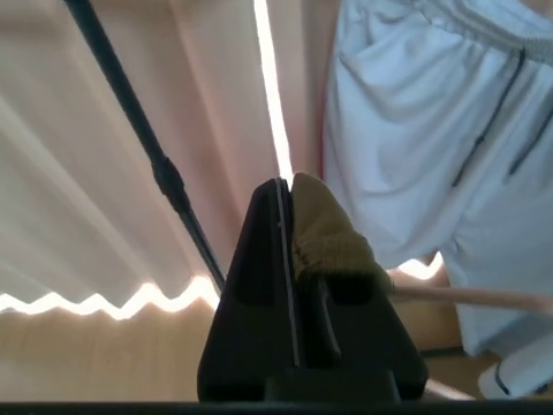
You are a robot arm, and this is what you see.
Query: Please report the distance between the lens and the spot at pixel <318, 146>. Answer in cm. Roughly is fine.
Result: 69 centimeters from the camera.
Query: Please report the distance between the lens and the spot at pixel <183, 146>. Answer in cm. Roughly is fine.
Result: 71 centimeters from the camera.
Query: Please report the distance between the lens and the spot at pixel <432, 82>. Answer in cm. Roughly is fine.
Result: 45 centimeters from the camera.
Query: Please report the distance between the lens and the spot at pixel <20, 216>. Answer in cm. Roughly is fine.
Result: 82 centimeters from the camera.
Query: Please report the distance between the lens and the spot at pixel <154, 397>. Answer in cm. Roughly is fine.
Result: 113 centimeters from the camera.
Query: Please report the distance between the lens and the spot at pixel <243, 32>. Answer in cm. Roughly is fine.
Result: 51 centimeters from the camera.
